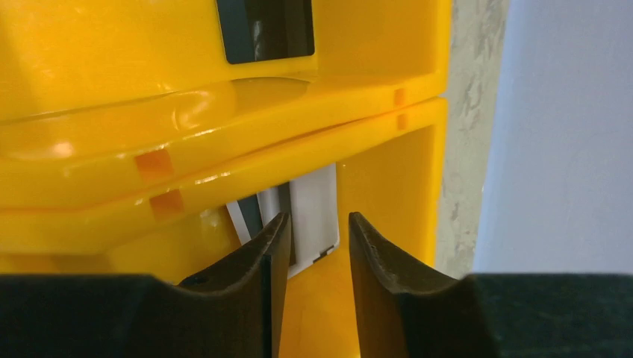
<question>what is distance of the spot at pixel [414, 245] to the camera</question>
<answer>About 173 mm from the camera.</answer>
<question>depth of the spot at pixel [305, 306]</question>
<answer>183 mm.</answer>
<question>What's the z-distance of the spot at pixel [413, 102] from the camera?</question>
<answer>It's 129 mm away.</answer>
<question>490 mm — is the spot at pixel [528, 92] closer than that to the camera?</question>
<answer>yes</answer>
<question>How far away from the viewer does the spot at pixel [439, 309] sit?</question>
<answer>It's roughly 45 mm from the lens.</answer>
